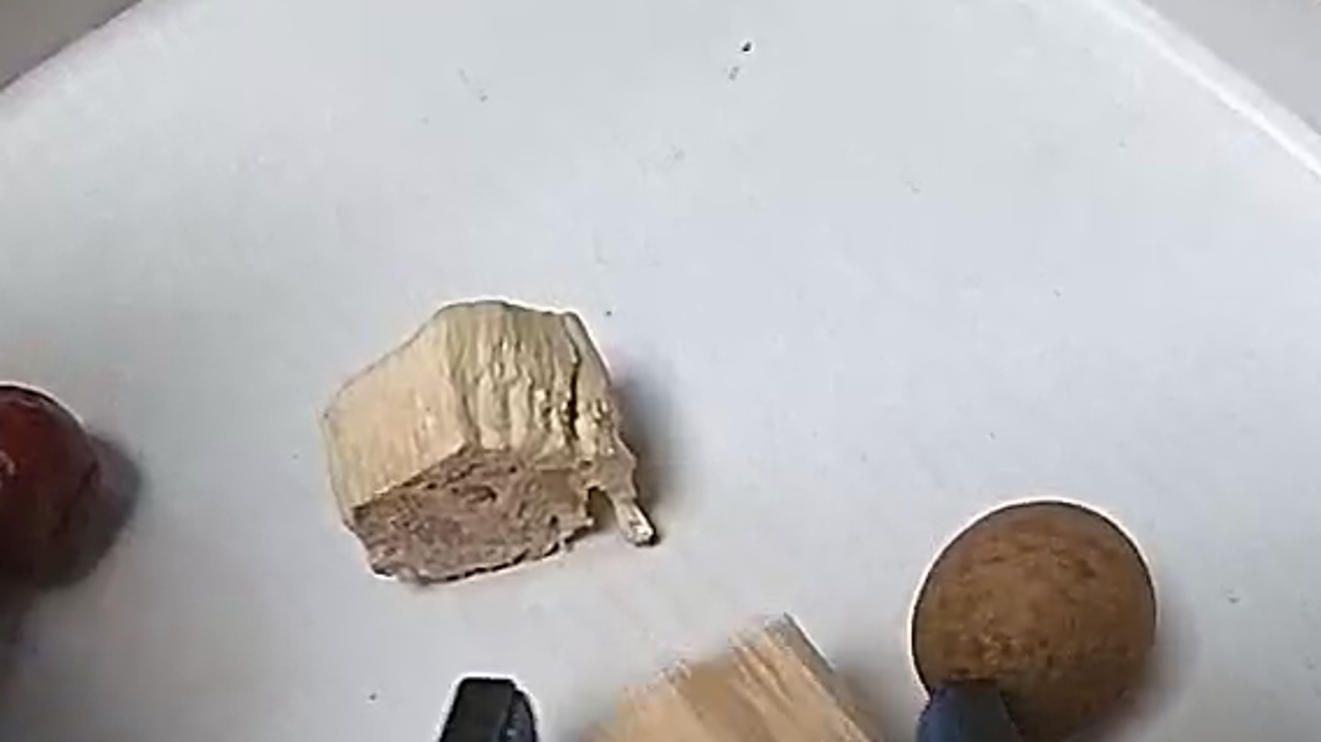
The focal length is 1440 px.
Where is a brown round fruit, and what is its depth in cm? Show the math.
Position in the image: (1031, 591)
Edge pixels: (937, 553), (1148, 681)
Size in the image = √((1148 - 937)² + (681 - 553)²) = 247 px
Real size ≈ 2.3 cm
Depth = focal length · real size / size in the image = 1440 · 2.3 / 247 = 13.4 cm
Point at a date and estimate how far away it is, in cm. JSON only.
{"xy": [19, 475], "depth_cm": 14.1}
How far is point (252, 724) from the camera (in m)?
0.141
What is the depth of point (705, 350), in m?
0.163
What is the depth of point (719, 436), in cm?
15.7
